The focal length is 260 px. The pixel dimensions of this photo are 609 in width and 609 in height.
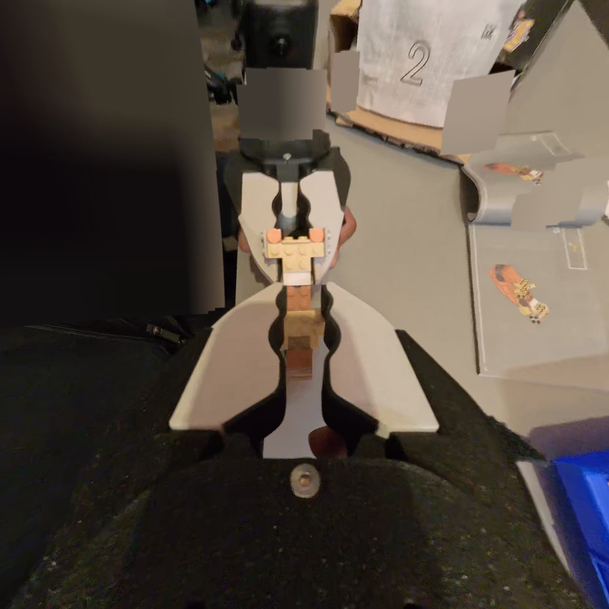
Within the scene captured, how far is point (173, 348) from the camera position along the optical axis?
0.873 ft

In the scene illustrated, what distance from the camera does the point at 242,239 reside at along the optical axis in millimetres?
197

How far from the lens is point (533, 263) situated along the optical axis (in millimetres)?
293

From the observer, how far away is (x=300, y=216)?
0.22 metres

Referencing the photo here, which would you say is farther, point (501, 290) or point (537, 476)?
point (501, 290)

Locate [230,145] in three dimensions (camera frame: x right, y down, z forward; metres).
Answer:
(-0.413, -0.890, 1.426)

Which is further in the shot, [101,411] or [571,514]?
[571,514]

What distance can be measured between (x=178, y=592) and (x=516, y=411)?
0.32 metres

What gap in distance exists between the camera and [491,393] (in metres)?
0.26

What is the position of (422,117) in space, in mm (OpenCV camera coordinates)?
(164, -261, 355)

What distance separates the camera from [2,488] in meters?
0.14

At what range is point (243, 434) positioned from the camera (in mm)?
61

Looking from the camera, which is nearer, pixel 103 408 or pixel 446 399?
pixel 446 399

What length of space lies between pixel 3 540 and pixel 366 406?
0.713 ft

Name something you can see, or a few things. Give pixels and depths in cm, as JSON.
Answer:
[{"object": "assembly", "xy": [296, 253], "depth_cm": 14.5}, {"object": "numbered paper bag", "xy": [422, 59], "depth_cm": 31.3}, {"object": "instruction booklet", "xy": [527, 313], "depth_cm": 27.7}]

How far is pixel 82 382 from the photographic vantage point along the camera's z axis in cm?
18.5

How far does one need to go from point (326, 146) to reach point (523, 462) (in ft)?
1.09

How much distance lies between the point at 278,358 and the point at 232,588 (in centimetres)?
5.1
